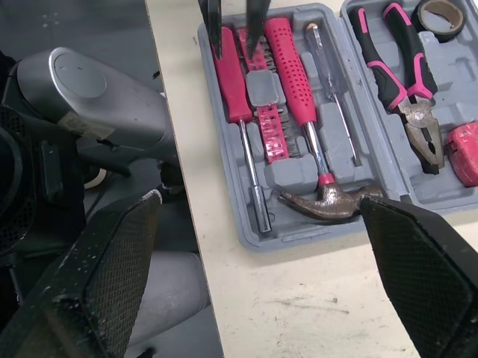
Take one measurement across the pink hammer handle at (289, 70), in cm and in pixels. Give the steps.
Real size ~ 2.0 cm
Opposite edges: (279, 74), (302, 67)
Size in the image = sqrt((302 - 279)**2 + (74 - 67)**2) = 24 px
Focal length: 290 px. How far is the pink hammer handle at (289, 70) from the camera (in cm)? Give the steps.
Distance = focal length * real size / size in the image = 290 * 2.0 / 24 = 24.2 cm
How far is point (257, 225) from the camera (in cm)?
21.0
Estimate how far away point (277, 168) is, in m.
0.215
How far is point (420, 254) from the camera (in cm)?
6.9
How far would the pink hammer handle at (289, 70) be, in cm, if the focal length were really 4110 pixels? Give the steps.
Distance = focal length * real size / size in the image = 4110 * 2.0 / 24 = 342.5 cm
